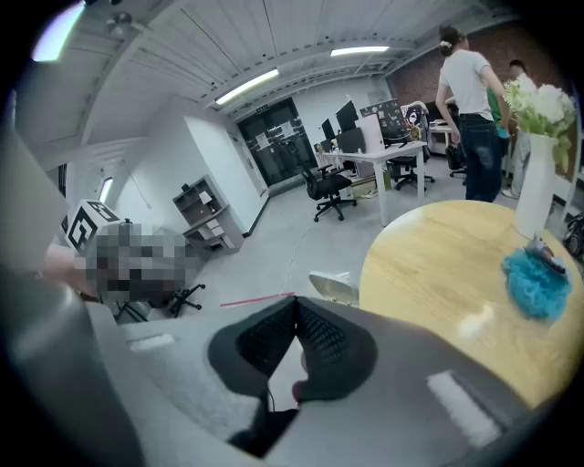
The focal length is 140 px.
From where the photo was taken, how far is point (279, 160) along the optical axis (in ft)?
13.261

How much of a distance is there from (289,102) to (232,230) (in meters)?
3.920

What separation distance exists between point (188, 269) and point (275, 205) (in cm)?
236.2

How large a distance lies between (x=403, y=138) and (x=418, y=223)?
1205 millimetres

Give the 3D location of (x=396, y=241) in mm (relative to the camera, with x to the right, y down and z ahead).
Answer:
(257, 30, 305)

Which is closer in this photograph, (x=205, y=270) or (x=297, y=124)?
(x=205, y=270)

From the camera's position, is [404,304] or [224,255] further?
[224,255]

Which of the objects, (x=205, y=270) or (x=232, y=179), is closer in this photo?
(x=205, y=270)

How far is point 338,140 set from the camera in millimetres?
1589

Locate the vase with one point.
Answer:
(536, 196)

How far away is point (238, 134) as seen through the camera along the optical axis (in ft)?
11.049

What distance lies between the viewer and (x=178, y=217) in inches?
85.59

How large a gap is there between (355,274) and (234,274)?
146.6cm

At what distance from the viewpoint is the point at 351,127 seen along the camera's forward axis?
1257mm

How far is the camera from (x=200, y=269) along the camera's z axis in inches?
84.62

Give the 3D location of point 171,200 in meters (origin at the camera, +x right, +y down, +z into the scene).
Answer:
(-2.305, -0.545, 2.012)

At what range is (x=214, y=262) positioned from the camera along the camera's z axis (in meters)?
2.171

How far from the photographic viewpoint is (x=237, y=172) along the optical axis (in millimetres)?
2734

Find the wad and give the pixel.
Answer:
[536, 282]
